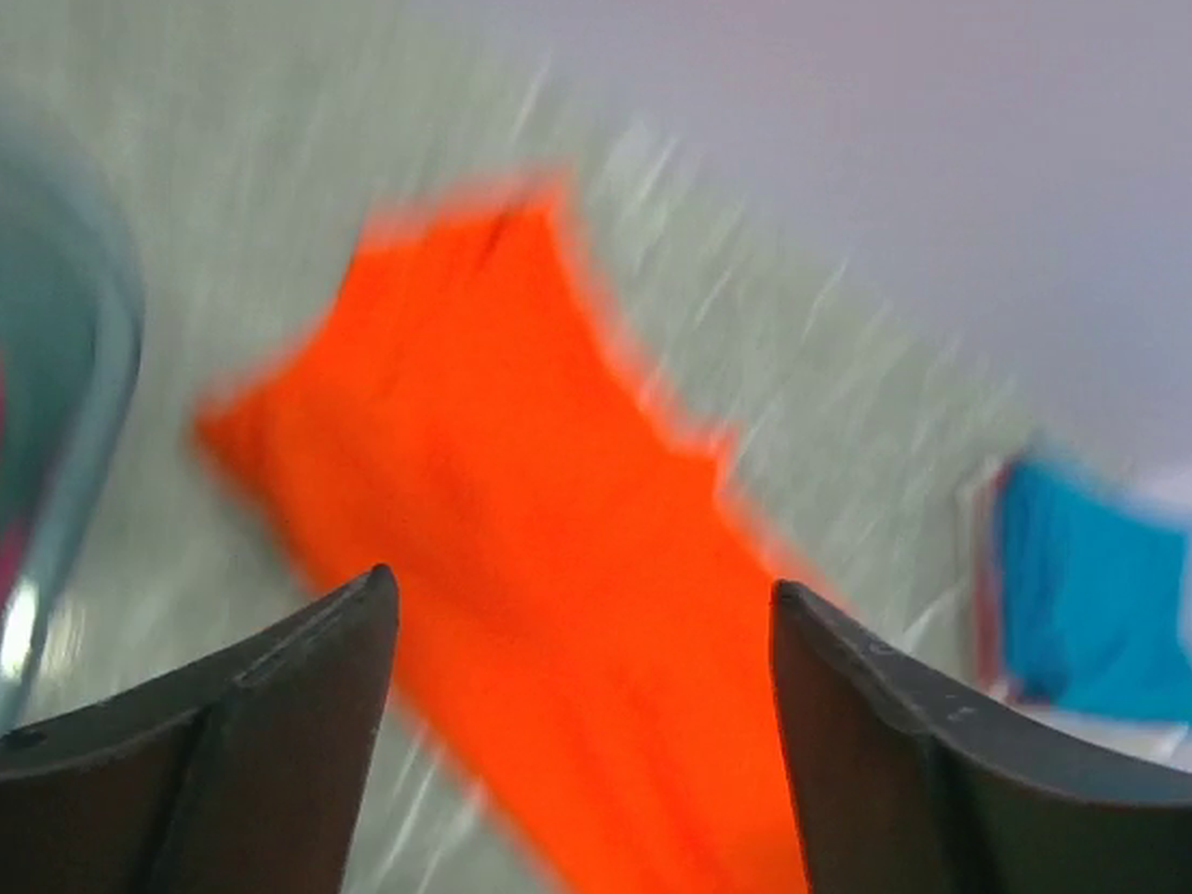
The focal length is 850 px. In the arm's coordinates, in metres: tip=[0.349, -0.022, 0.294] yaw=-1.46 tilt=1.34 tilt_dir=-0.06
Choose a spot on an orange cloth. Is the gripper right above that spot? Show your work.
Orange cloth: at (452, 435)
Where the gripper would land: (219, 739)
Error right in the picture ≈ 0.086 m
Error up in the picture ≈ 0.164 m
Picture right, in the arm's axes = (cos(yaw), sin(yaw)) = (cos(-1.46), sin(-1.46)) = (0.111, -0.994)
Picture up, in the arm's axes = (-sin(yaw), cos(yaw)) = (0.994, 0.111)
Move = error right · picture right + error up · picture up = 0.086 · (0.111, -0.994) + 0.164 · (0.994, 0.111) = (0.173, -0.067) m
New position = tip + move = (0.349, -0.022) + (0.173, -0.067) = (0.522, -0.089) m
Length of the move = √(0.173² + (-0.067)²) = 0.186 m
Lined up (within 0.02 m)? 0.186 ≥ 0.02, so no
